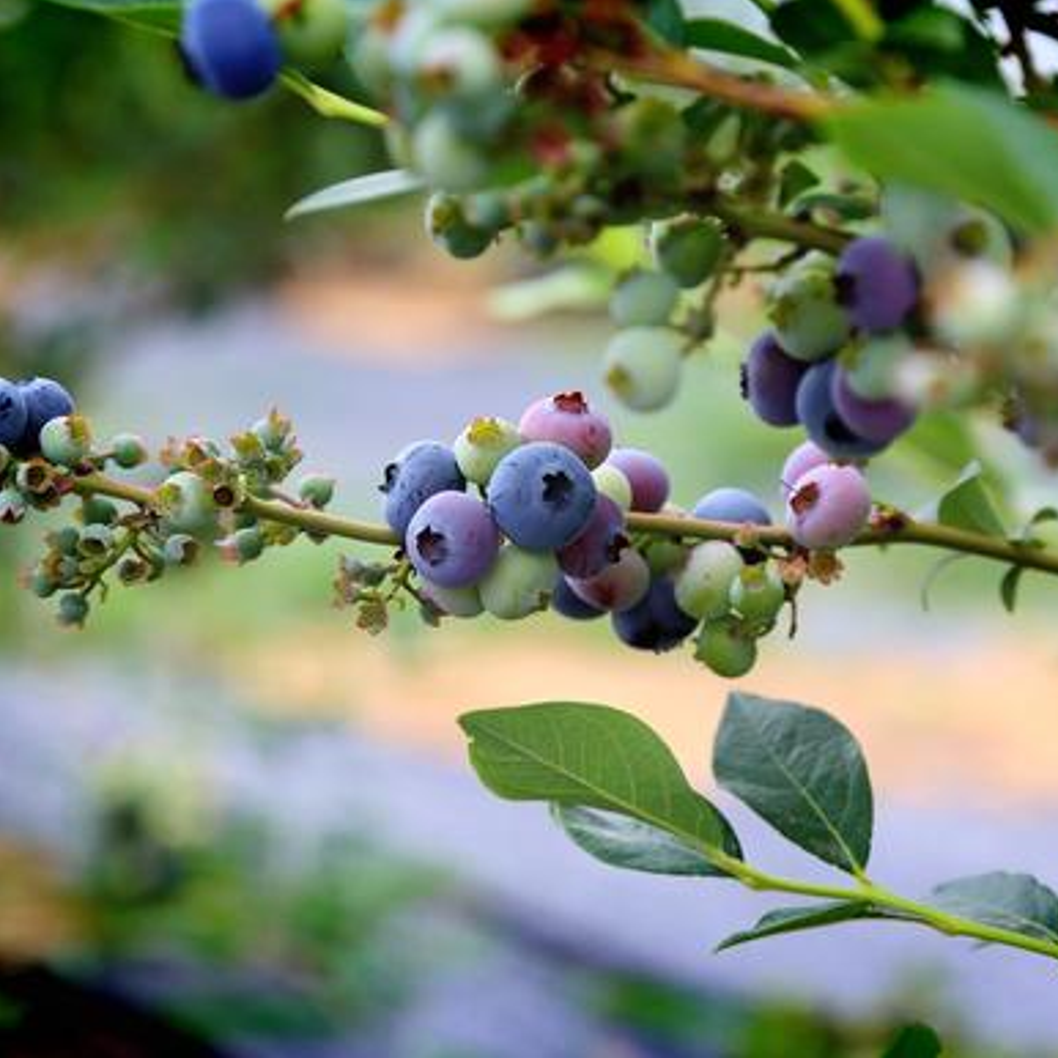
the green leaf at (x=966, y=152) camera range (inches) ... 10.9
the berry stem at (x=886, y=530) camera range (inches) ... 15.5
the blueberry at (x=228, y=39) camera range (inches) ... 11.7
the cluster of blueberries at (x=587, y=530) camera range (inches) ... 14.5
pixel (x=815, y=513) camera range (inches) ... 14.6
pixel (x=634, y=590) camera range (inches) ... 15.0
